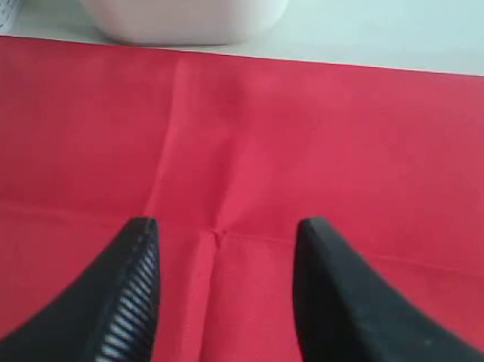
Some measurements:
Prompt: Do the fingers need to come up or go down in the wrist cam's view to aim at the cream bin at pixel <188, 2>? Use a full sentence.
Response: Judging by the wrist camera, the tool tip reaches alignment with the cream bin at pixel <188, 2> by moving up.

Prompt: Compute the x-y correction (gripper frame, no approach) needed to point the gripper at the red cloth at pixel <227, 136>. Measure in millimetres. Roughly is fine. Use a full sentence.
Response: The sideways and vertical offset from the gripper's axis to the red cloth at pixel <227, 136> is 3 mm to the right and 77 mm down.

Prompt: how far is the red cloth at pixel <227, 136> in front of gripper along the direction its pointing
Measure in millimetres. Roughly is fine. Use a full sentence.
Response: Along the tool axis, the red cloth at pixel <227, 136> sits beyond the tool tip by 243 mm.

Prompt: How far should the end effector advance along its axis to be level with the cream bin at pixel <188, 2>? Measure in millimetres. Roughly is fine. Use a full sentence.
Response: Ignoring sideways offset, the cream bin at pixel <188, 2> is ahead of the fingertips along the gripper's pointing direction by 263 mm.

